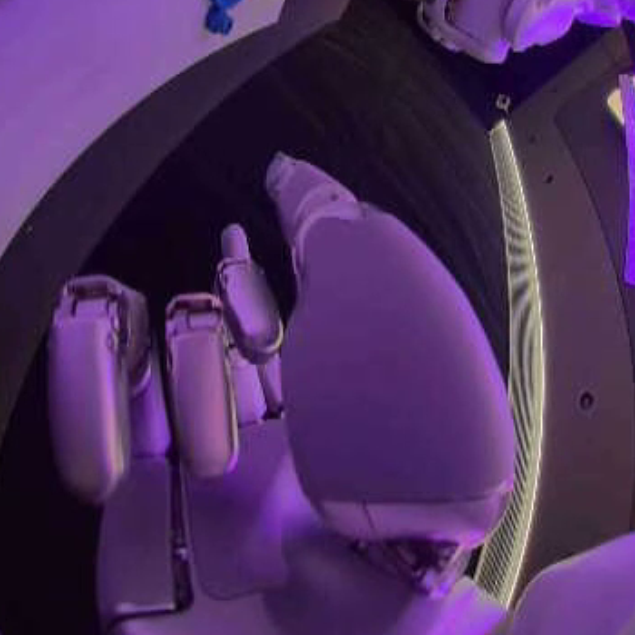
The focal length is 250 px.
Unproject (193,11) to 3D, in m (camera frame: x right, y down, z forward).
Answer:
(-0.099, -0.194, 0.116)

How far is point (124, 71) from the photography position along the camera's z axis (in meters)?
0.101

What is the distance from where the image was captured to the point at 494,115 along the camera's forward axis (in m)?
1.812

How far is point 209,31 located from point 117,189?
0.159 metres

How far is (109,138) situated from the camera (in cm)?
13.6

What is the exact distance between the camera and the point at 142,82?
12.4 cm

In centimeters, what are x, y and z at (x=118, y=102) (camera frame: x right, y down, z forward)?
(-14.9, -12.3, 11.5)

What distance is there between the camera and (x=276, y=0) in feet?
0.659

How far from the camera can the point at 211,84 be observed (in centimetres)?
23.4

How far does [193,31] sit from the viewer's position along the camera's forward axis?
0.439ft

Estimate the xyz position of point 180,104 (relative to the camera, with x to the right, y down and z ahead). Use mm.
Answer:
(-153, -187, 203)

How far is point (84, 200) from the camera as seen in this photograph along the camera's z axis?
14.4 cm

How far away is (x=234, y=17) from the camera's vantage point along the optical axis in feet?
0.540
